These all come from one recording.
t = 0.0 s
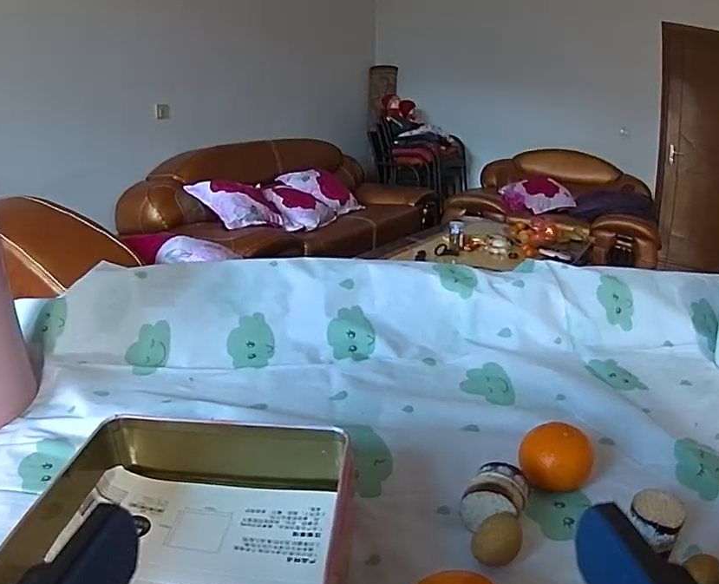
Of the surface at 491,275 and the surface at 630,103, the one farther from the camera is the surface at 630,103.
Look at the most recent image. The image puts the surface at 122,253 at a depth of 4 ft.
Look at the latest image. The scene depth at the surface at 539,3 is 13 ft.
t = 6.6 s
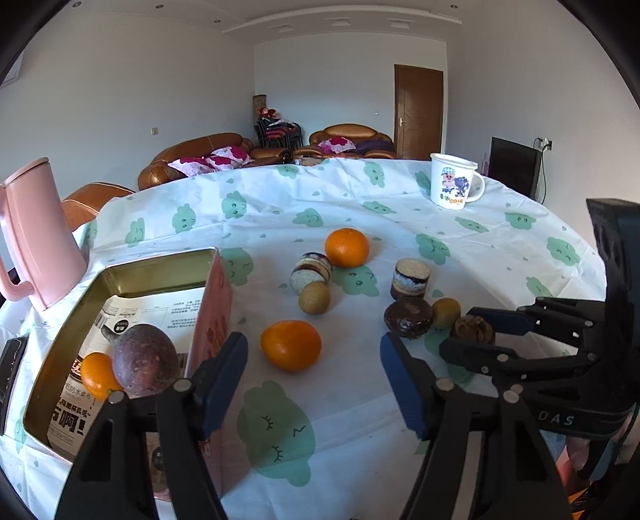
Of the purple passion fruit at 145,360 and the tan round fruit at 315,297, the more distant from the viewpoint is the tan round fruit.
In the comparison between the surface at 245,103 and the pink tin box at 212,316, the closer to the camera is the pink tin box at 212,316.
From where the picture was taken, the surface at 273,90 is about 12 ft away.
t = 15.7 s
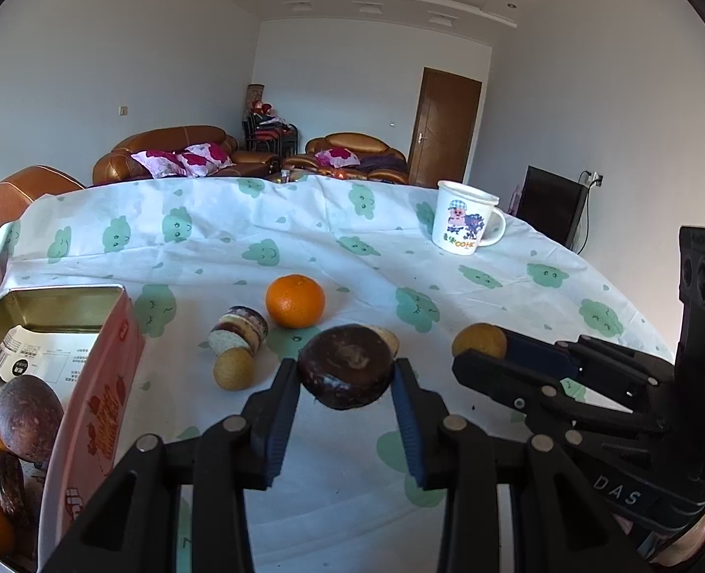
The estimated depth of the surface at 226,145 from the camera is 10 ft.
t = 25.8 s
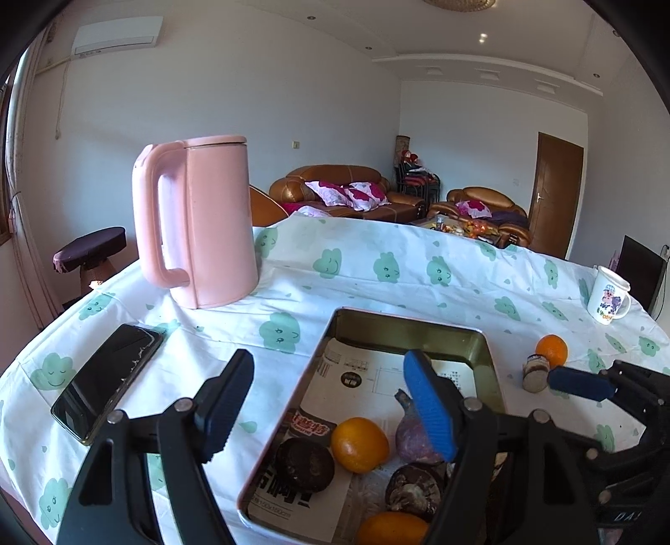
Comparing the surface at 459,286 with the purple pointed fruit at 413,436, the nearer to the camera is the purple pointed fruit at 413,436.
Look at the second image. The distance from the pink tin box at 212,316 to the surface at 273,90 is 16 ft.
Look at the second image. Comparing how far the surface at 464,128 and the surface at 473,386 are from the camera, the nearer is the surface at 473,386.
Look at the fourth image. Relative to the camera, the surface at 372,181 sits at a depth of 11 ft.
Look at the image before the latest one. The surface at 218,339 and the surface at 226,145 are 12 ft apart.
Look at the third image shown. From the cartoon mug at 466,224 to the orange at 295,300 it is 1 ft.
